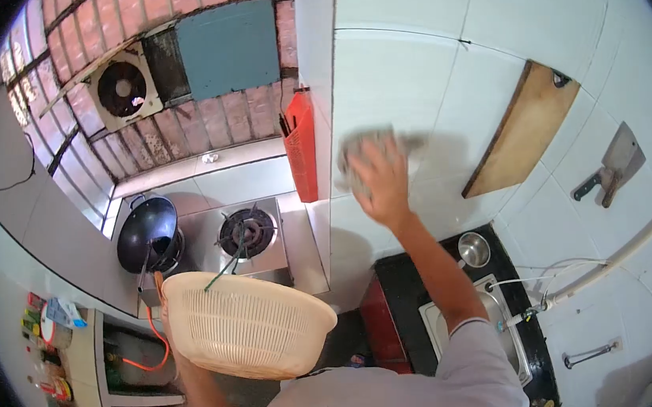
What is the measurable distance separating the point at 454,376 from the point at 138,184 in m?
1.241

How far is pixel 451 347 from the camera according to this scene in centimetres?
30.1

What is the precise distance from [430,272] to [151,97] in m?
1.024

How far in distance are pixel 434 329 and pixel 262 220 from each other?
28.62 inches

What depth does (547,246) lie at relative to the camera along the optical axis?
537 millimetres

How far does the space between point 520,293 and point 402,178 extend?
755mm

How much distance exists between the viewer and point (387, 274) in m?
0.773

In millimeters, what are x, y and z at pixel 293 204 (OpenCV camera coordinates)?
(-151, 4, 1111)

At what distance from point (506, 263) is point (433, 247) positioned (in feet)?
2.160

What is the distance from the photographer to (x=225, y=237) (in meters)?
0.882

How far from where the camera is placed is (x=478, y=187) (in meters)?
0.523

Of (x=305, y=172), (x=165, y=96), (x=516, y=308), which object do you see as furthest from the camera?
(x=165, y=96)

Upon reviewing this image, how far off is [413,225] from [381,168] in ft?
0.402

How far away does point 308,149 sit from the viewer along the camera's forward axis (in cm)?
48.3

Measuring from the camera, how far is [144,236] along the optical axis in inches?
29.95

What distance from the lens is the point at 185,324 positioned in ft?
0.865

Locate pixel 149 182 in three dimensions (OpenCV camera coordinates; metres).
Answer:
(-0.784, -0.094, 0.864)

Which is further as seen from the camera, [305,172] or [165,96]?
[165,96]

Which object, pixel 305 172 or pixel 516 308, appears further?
pixel 516 308

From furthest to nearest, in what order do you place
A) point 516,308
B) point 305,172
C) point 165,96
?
point 165,96, point 516,308, point 305,172

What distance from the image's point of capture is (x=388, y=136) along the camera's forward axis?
33.8cm

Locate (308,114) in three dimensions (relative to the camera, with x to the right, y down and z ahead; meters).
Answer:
(-0.031, -0.160, 0.416)
